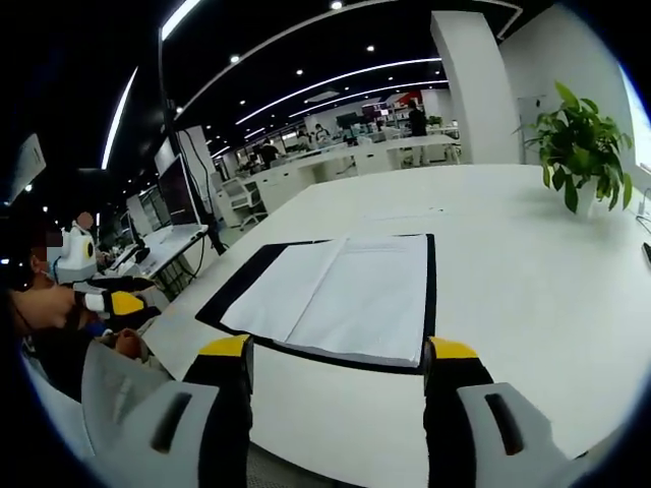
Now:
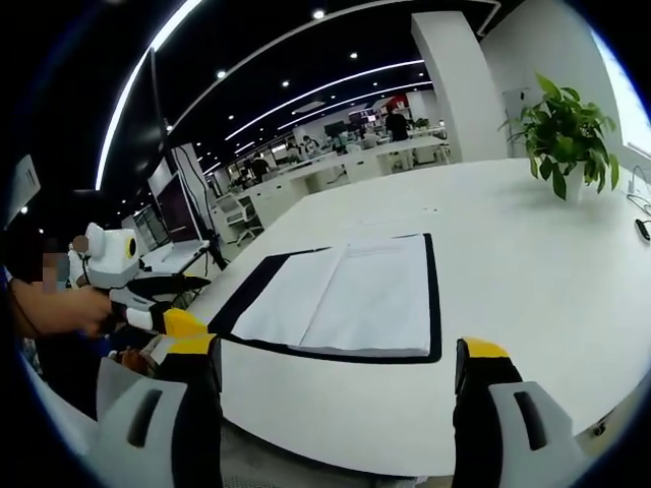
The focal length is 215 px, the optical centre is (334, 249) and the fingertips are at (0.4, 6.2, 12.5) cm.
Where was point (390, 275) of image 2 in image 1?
[387, 275]
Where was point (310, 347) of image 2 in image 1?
[297, 344]
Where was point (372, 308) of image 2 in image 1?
[366, 310]
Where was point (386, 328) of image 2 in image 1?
[377, 333]
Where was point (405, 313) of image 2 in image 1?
[399, 319]
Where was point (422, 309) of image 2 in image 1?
[417, 316]
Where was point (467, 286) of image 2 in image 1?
[467, 294]
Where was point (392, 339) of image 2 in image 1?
[383, 345]
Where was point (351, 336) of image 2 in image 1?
[340, 337]
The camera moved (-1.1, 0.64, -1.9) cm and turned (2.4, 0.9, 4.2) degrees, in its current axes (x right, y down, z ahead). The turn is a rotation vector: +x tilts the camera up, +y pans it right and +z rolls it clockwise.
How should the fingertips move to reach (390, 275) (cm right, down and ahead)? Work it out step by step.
In image 1: (387, 275)
Lens distortion: small
With the camera's turn undone = (387, 275) rotated by (-2.4, -0.9, -4.2) degrees = (386, 280)
Disparity in y = 280 - 275 = 5 px, too small to triangulate
Estimated depth ≈ 37.0 cm
Right of the camera ≈ 9.9 cm
Down from the camera ≈ 4.5 cm
From the fingertips = (right, down, depth) - fingertips = (9.9, 4.5, 37.0) - (0.4, 6.2, 12.5) = (9.5, -1.7, 24.5) cm
Between the fingers? no
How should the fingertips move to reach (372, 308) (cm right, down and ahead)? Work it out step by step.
In image 1: (366, 310)
Lens distortion: small
With the camera's turn undone = (366, 310) rotated by (-2.4, -0.9, -4.2) degrees = (368, 317)
Disparity in y = 317 - 308 = 9 px, too small to triangulate
Estimated depth ≈ 31.5 cm
Right of the camera ≈ 5.9 cm
Down from the camera ≈ 9.0 cm
From the fingertips = (right, down, depth) - fingertips = (5.9, 9.0, 31.5) - (0.4, 6.2, 12.5) = (5.5, 2.8, 19.0) cm
Between the fingers? no
